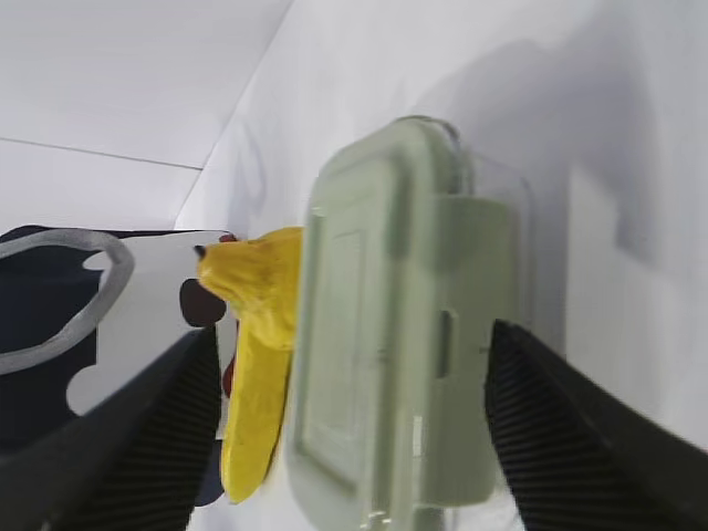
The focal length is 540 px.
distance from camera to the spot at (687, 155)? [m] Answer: Approx. 0.15 meters
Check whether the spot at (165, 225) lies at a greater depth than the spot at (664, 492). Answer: Yes
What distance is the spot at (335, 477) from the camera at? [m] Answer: Approx. 0.18 meters
